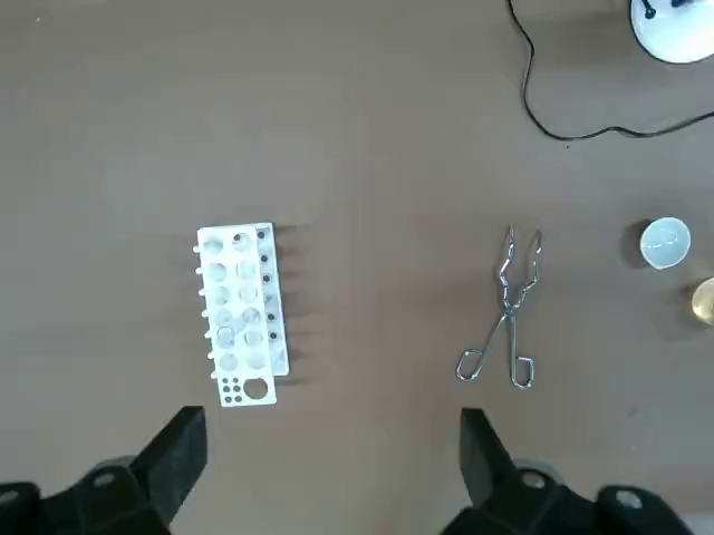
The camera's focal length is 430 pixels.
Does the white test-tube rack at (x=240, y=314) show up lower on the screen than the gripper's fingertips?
No.

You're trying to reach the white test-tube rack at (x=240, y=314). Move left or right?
Left.

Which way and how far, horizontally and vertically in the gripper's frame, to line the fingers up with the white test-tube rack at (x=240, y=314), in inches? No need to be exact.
Left 6 inches, down 2 inches.

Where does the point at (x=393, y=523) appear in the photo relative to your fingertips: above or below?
Below.

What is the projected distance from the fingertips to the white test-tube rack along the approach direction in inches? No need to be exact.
14 inches.

